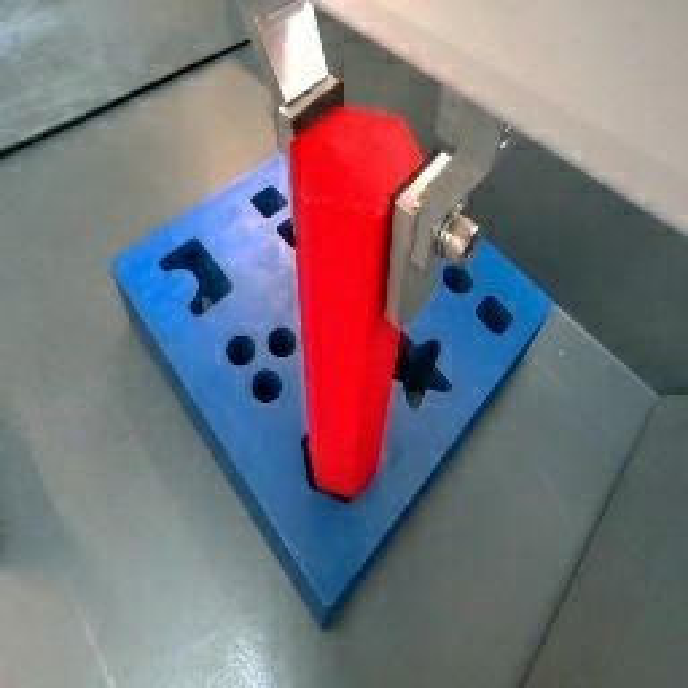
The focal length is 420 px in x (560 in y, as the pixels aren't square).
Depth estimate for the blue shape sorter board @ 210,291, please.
32.6 centimeters.
